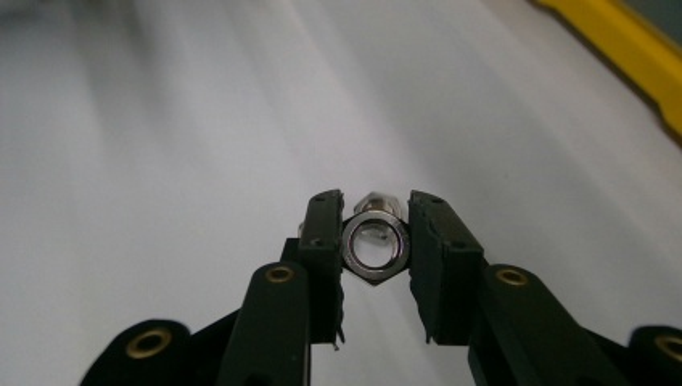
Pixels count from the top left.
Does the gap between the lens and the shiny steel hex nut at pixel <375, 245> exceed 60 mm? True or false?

true

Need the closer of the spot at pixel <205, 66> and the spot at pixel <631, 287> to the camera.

The spot at pixel <631, 287>, I think.

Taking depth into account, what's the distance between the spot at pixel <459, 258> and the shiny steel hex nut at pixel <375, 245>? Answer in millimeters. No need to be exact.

The distance is about 25 mm.

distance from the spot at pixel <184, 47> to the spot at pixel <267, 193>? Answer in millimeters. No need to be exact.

Roughly 124 mm in a straight line.

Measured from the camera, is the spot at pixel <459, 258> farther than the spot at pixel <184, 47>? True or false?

false

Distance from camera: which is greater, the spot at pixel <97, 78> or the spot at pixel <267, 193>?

The spot at pixel <97, 78> is the farther one.

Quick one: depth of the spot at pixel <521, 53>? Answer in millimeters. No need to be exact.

Maybe 201 mm.

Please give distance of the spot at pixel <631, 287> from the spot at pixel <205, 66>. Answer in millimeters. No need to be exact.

About 251 mm, straight-line.

